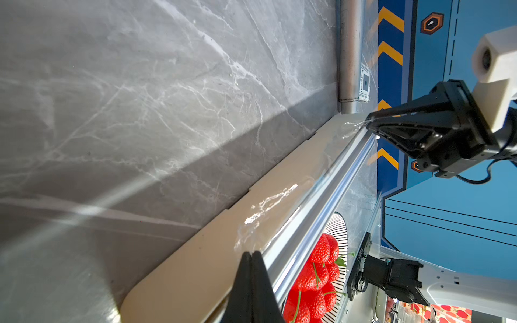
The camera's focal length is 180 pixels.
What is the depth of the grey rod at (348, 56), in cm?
28.3
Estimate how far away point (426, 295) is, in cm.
41.9
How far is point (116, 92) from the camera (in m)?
0.101
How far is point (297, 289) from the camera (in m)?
0.203
